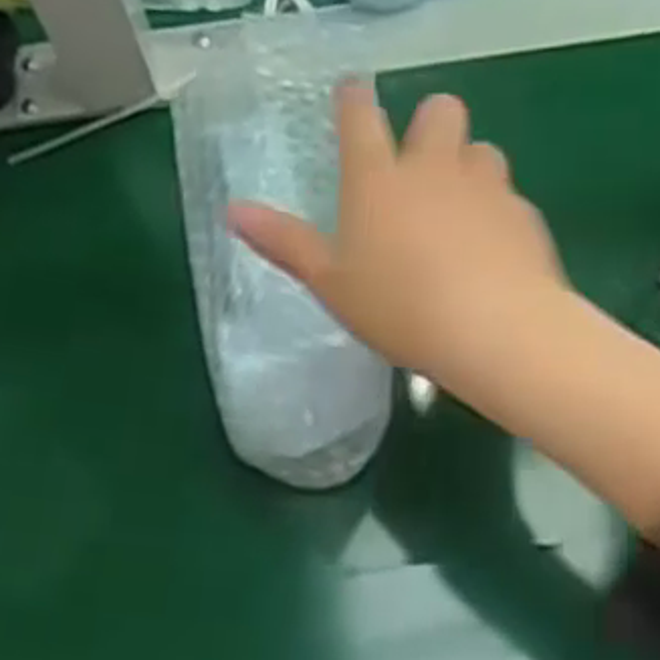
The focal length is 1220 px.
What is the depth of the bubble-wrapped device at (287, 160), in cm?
51.3
